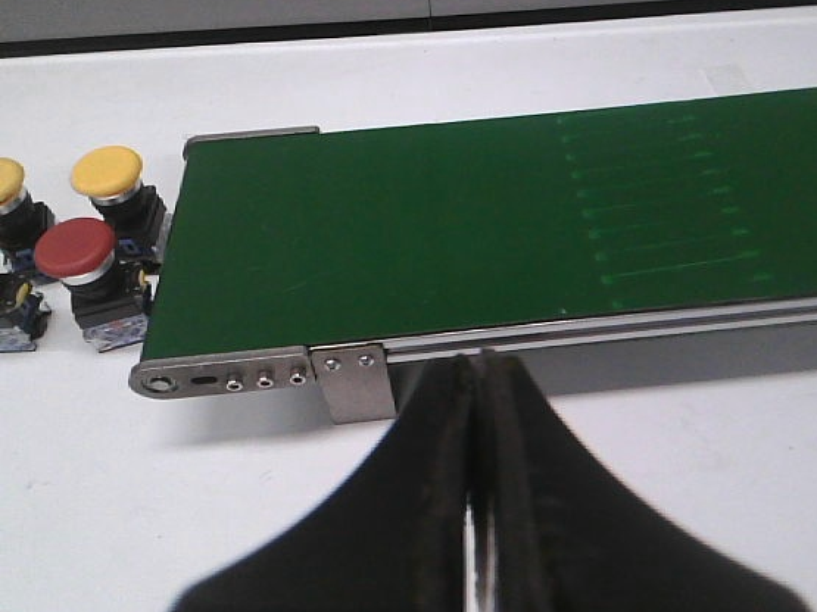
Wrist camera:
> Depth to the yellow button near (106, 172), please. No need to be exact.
~40 cm
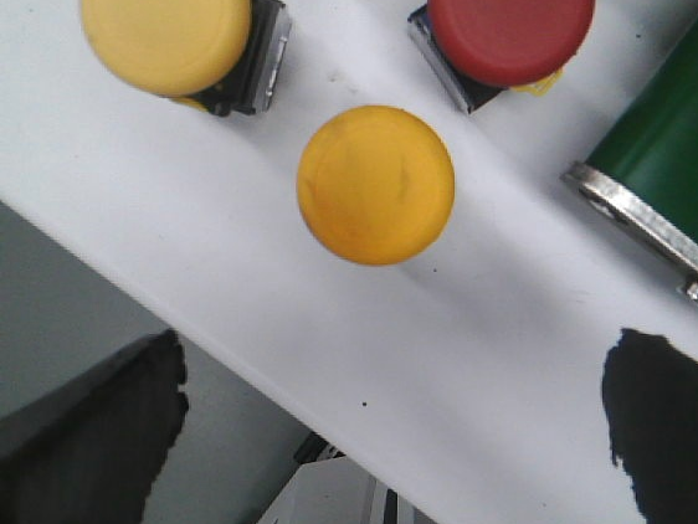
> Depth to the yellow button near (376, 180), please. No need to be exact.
~14 cm
